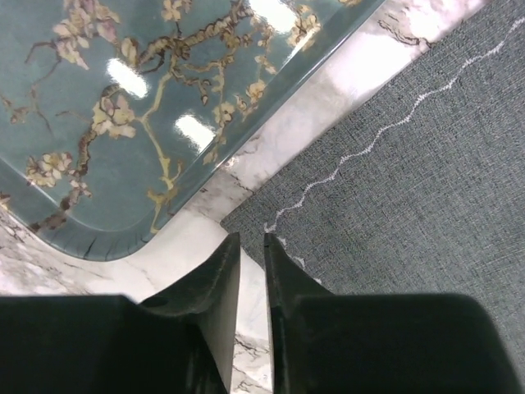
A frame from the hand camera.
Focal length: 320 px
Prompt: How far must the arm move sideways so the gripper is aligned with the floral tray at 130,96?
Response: Something like 6.1 cm left.

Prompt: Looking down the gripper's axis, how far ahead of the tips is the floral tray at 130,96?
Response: That'd be 6.3 cm.

